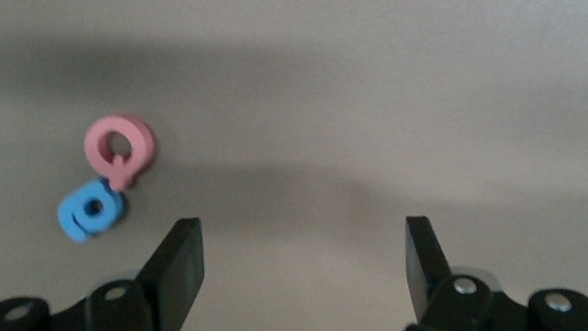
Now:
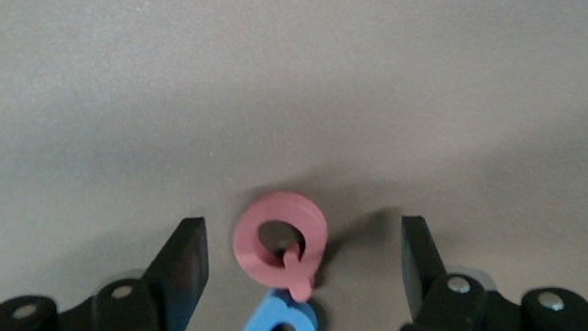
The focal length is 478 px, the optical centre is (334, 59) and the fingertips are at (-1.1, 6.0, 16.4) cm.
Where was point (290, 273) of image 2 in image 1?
[114, 169]
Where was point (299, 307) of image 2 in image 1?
[111, 193]
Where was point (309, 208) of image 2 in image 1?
[143, 133]
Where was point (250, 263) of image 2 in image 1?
[91, 152]
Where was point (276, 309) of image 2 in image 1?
[95, 188]
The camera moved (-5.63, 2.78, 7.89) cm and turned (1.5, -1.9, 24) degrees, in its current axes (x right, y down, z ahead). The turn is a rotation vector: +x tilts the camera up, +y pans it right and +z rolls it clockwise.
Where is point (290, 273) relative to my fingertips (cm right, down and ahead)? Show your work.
In image 1: (114, 169)
Lens distortion: small
Without the rotation = (114, 169) rotated by (-1.5, 1.9, -24) degrees = (196, 257)
Disparity in x = 196 - 290 = -94 px
Pixels from centre = 196 - 334 = -138 px
Depth = (focal length * move right - pixels from centre * move ahead) / disparity = (478 * (-5.63) - (-138) * 7.89) / (-94) = (-2691.14 - (-1088.82)) / (-94) = -1602.32 / (-94) = 17.0 cm
Right of the camera = (x - centre x) * depth / focal length = (290 - 334) * 17.0 / 478 = -1.6 cm
Down from the camera = (y - centre y) * depth / focal length = (273 - 59) * 17.0 / 478 = 7.6 cm
From the fingertips = (right, down, depth) - fingertips = (-1.6, 7.6, 17.0) - (-1.1, 6.0, 16.4) = (-0.5, 1.6, 0.6) cm
Between the fingers? maybe
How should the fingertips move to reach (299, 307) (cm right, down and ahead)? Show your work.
In image 1: (111, 193)
Lens distortion: small
Without the rotation = (111, 193) rotated by (-1.5, 1.9, -24) degrees = (203, 280)
Disparity in x = 203 - 299 = -96 px
Pixels from centre = 203 - 334 = -131 px
Depth = (focal length * move right - pixels from centre * move ahead) / disparity = (478 * (-5.63) - (-131) * 7.89) / (-96) = (-2691.14 - (-1033.59)) / (-96) = -1657.55 / (-96) = 17.3 cm
Right of the camera = (x - centre x) * depth / focal length = (299 - 334) * 17.3 / 478 = -1.3 cm
Down from the camera = (y - centre y) * depth / focal length = (307 - 59) * 17.3 / 478 = 9.0 cm
From the fingertips = (right, down, depth) - fingertips = (-1.3, 9.0, 17.3) - (-1.1, 6.0, 16.4) = (-0.2, 3.0, 0.9) cm
Between the fingers? no
